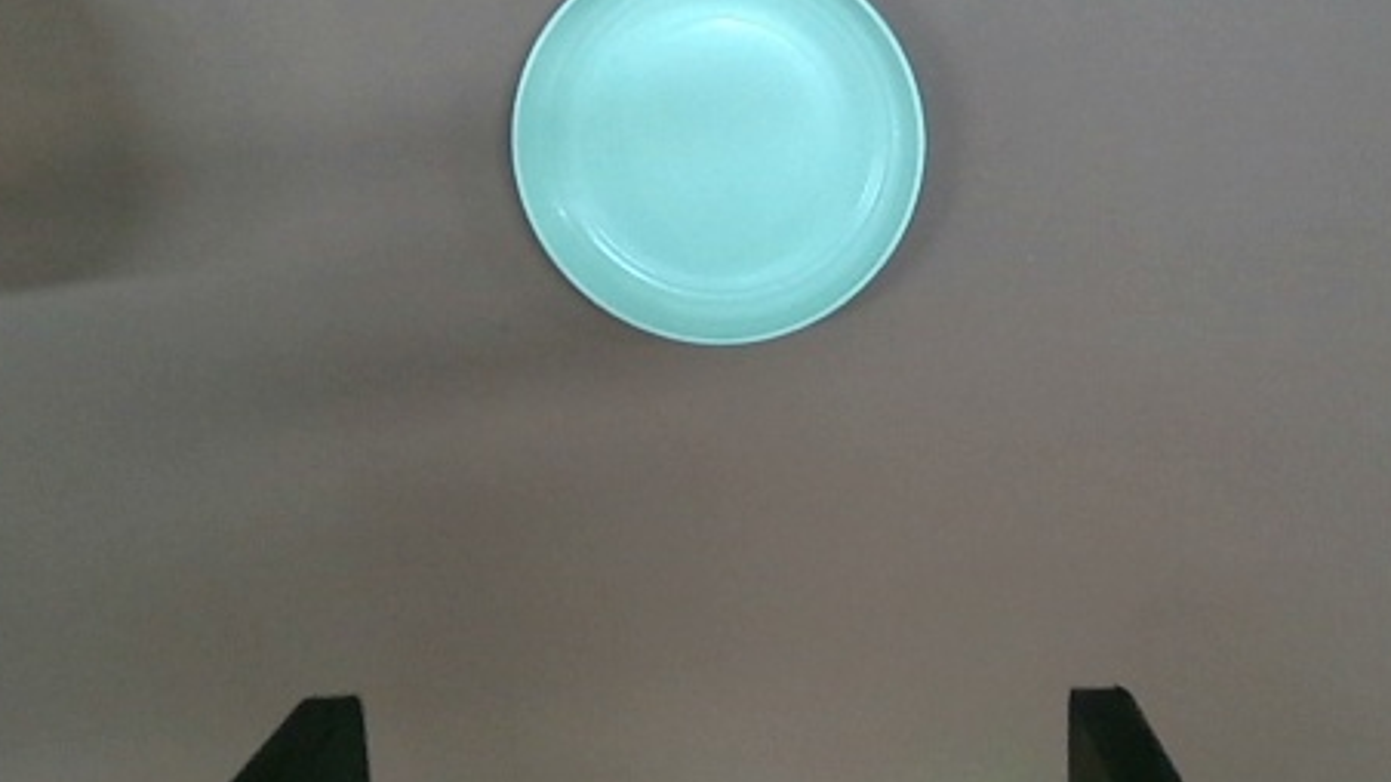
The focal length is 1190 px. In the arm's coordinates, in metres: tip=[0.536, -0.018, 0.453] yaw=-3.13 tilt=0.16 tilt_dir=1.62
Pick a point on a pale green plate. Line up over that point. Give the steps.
Pale green plate: at (721, 140)
Where the gripper would land: (781, 120)
Error right in the image ≈ -0.030 m
Error up in the image ≈ -0.009 m
Image right, in the arm's axes = (cos(yaw), sin(yaw)) = (cos(-3.13), sin(-3.13)) = (-1.000, -0.012)
Image up, in the arm's axes = (-sin(yaw), cos(yaw)) = (0.012, -1.000)
Move = error right × image right + error up × image up = -0.030 × (-1.000, -0.012) + (-0.009) × (0.012, -1.000) = (0.030, 0.009) m
New position = tip + move = (0.536, -0.018) + (0.030, 0.009) = (0.566, -0.009) m
Length of the move = √(0.030² + 0.009²) = 0.031 m
Already lined up (within 0.02 m)? 0.031 ≥ 0.02, so no
